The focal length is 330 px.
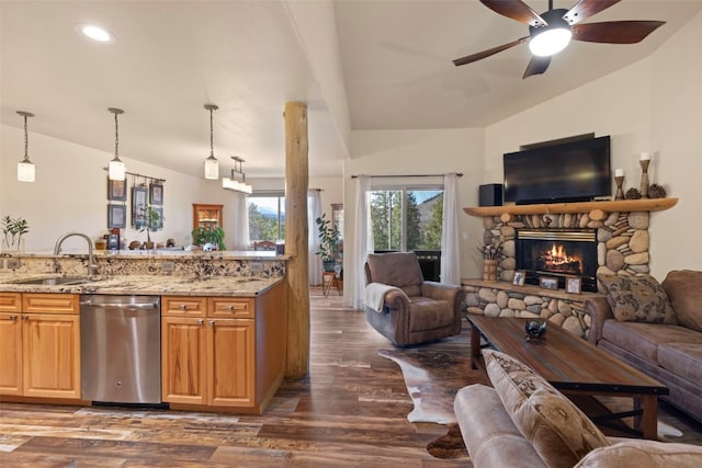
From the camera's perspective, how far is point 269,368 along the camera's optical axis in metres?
2.54

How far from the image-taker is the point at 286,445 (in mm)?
2027

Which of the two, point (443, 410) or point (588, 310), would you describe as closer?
point (443, 410)

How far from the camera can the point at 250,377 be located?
2295 millimetres

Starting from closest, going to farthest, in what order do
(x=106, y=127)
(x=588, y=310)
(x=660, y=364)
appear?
(x=660, y=364) < (x=588, y=310) < (x=106, y=127)

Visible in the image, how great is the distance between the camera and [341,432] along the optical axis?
7.06ft

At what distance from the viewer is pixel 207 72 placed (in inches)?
97.3

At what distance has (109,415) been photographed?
2.34 metres

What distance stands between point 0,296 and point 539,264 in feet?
18.4

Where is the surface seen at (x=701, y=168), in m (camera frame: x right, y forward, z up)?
(3.15, 2.96, 0.59)

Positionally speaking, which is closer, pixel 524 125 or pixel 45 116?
pixel 45 116

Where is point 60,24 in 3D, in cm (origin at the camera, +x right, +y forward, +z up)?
(-168, 191, 121)

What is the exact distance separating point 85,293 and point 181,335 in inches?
30.4

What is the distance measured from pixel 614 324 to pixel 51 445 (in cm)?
423

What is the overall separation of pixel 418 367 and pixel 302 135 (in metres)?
2.40

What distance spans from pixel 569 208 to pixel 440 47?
8.14 ft

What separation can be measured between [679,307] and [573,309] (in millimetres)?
1172

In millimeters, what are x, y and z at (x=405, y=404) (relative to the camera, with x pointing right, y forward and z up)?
(406, 2463, -1280)

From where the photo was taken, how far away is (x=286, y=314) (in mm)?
2947

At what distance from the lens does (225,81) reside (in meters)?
2.60

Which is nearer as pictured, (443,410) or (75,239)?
(443,410)

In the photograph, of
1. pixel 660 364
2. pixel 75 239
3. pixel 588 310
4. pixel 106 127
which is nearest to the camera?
pixel 660 364

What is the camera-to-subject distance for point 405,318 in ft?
11.6
